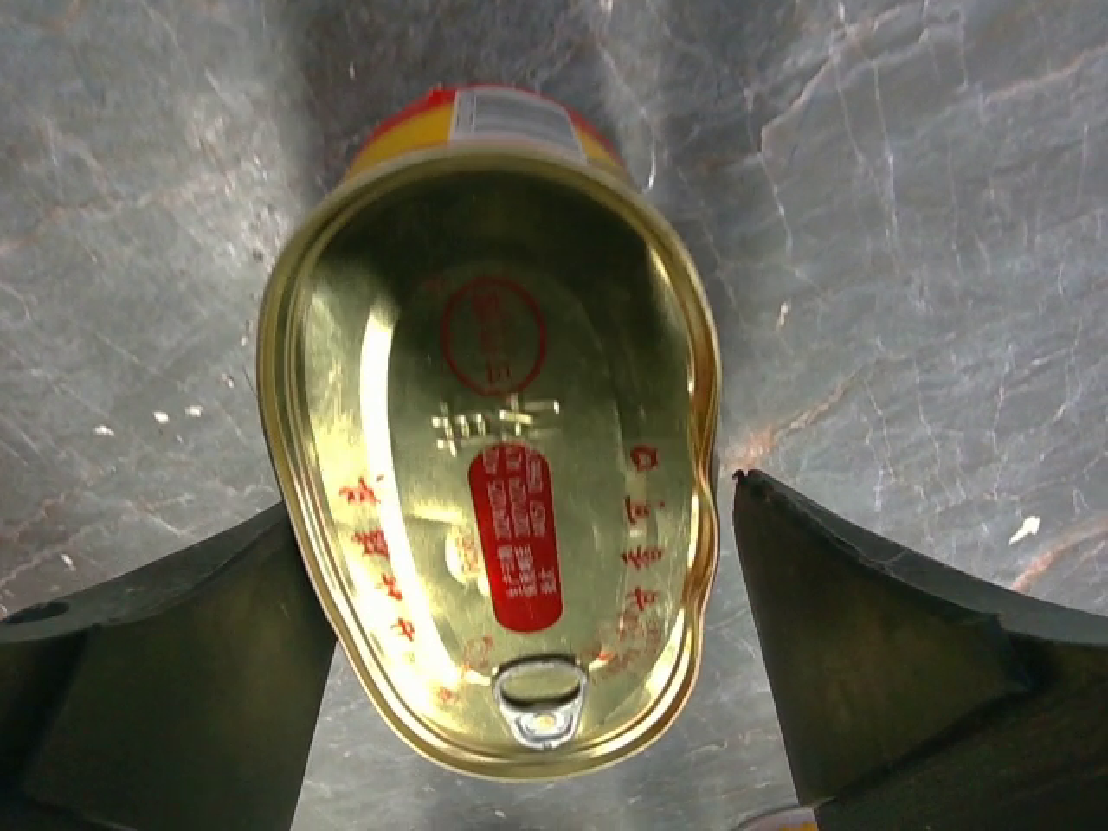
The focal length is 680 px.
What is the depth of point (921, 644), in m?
0.076
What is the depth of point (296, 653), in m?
0.113
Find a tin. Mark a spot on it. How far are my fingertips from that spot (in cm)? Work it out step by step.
Where the fingertips would meet: at (545, 494), depth: about 14.9 cm
Tin: at (490, 354), depth: about 9.6 cm
Ahead = object depth - fingertip depth = 9.6 - 14.9 = -5.3 cm
Right of the fingertips: about -0.7 cm
Down from the fingertips: about -2.6 cm
Straight-line distance = sqrt(ahead^2 + right^2 + down^2) = sqrt((-5.3)^2 + (-0.7)^2 + (-2.6)^2) = 5.9 cm
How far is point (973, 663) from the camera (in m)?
0.067
